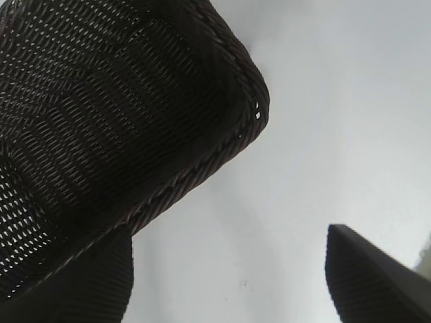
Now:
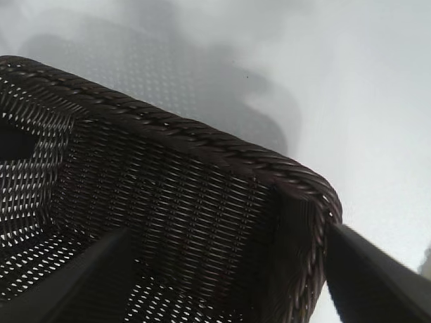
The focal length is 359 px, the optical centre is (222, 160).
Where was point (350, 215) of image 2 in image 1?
[346, 216]
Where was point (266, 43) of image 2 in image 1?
[264, 44]
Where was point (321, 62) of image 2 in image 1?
[319, 64]
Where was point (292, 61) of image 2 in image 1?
[289, 63]
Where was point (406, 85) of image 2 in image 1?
[402, 87]
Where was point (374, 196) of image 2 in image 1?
[370, 197]
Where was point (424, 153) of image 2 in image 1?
[419, 155]
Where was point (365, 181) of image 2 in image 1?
[361, 183]
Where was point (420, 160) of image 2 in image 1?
[416, 162]
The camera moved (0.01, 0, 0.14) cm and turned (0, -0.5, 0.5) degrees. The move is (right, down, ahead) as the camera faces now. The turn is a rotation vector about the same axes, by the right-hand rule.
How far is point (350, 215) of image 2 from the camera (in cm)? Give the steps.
Same point in image 1: (346, 216)
Lens distortion: small
With the camera's turn undone = (346, 216) rotated by (0, 0.5, -0.5) degrees = (350, 215)
Shift in x = 350 - 350 = 0 px, too small to triangulate
Estimated depth ≈ 32.4 cm
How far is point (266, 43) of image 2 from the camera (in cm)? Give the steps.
Same point in image 1: (264, 44)
Lens distortion: small
With the camera's turn undone = (264, 44) rotated by (0, 0.5, -0.5) degrees = (266, 44)
Shift in y = 44 - 43 = 1 px, too small to triangulate
Estimated depth ≈ 34.2 cm
